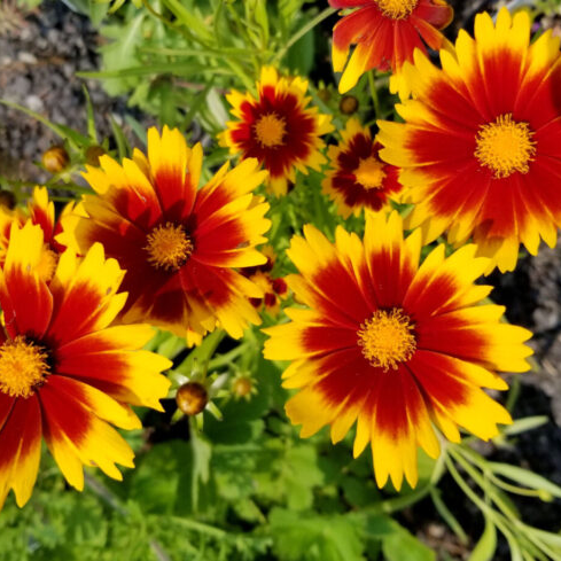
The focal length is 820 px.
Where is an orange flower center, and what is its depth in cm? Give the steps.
Location: (505, 146)
Edge pixels: (485, 124), (527, 172)
Size in the image = √((527 − 485)² + (172 − 124)²) = 64 px
Real size ≈ 1.1 cm
Distance = focal length × real size / size in the image = 820 × 1.1 / 64 = 14.1 cm
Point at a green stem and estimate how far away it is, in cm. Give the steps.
Location: (301, 33)
Edge pixels: (270, 61), (335, 8)
Size in the image = √((335 − 270)² + (61 − 8)²) = 84 px
Real size ≈ 1.6 cm
Distance = focal length × real size / size in the image = 820 × 1.6 / 84 = 15.6 cm
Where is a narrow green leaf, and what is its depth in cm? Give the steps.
Location: (153, 71)
Edge pixels: (76, 73), (231, 72)
Size in the image = √((231 − 76)² + (73 − 72)²) = 155 px
Real size ≈ 3.3 cm
Distance = focal length × real size / size in the image = 820 × 3.3 / 155 = 17.5 cm
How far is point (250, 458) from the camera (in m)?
0.210
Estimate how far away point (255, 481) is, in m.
0.214
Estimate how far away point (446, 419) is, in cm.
13.5
